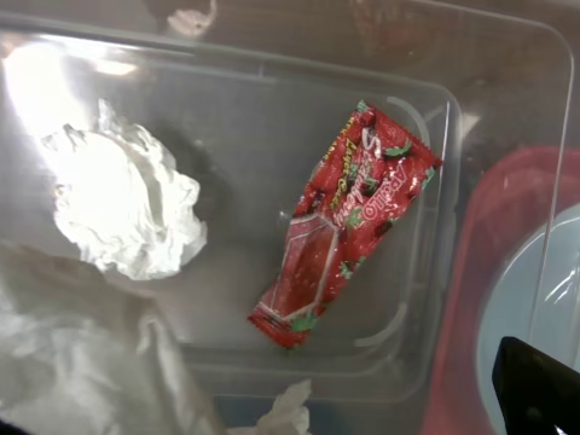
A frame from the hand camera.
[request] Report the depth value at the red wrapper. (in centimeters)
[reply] 21.1 centimeters
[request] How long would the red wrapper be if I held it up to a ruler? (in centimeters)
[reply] 13.3 centimeters
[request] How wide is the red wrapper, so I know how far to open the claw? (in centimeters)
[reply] 4.7 centimeters
